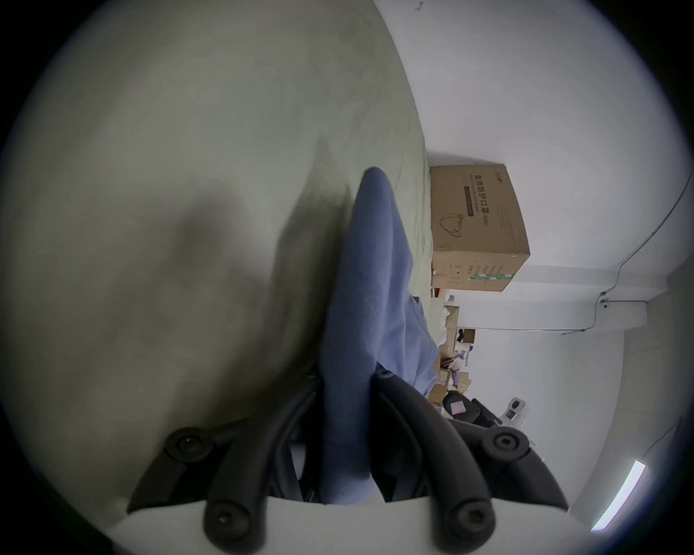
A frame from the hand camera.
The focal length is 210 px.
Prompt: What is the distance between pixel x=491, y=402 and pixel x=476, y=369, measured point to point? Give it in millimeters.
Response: 555 millimeters

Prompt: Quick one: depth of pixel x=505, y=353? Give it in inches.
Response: 86.0 inches

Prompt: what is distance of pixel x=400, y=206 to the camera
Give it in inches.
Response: 9.8 inches

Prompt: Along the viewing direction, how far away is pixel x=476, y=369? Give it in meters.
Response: 2.297 meters

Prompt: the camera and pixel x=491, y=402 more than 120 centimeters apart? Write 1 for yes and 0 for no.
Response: 1

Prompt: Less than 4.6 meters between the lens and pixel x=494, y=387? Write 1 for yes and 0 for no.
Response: 1

